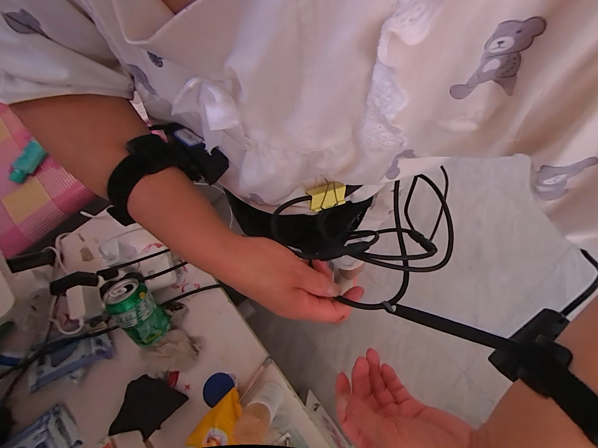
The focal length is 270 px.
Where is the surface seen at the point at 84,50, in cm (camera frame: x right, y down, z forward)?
(-16.5, -13.3, 20.7)

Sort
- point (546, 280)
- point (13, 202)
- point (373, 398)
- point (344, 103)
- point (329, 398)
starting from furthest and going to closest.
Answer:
point (546, 280) > point (329, 398) > point (13, 202) > point (373, 398) > point (344, 103)

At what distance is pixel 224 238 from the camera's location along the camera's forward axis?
21.8cm

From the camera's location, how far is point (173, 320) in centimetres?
51.2

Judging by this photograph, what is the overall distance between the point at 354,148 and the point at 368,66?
75 millimetres

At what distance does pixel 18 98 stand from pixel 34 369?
53.4 centimetres

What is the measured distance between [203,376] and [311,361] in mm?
756

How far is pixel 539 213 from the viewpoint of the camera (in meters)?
1.34

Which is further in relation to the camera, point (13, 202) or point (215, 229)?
point (13, 202)

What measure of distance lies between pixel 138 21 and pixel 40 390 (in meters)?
0.62

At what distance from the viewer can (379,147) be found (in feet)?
0.60

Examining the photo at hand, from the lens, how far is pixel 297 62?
0.15 meters

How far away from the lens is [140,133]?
245 millimetres

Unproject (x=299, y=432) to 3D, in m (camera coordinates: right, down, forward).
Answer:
(0.001, 0.354, 0.455)

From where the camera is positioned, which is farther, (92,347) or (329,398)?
(329,398)

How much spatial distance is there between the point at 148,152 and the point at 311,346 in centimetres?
113.6

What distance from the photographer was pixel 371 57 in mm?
138

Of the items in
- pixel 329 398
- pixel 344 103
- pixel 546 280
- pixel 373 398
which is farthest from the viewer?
pixel 546 280

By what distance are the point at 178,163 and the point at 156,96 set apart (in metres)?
0.06

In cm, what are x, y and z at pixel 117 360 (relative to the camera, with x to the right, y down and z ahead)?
(-34.0, 25.6, 50.2)

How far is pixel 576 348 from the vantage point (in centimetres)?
17.6

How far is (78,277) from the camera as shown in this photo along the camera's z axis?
1.606 ft

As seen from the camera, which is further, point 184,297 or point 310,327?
point 310,327
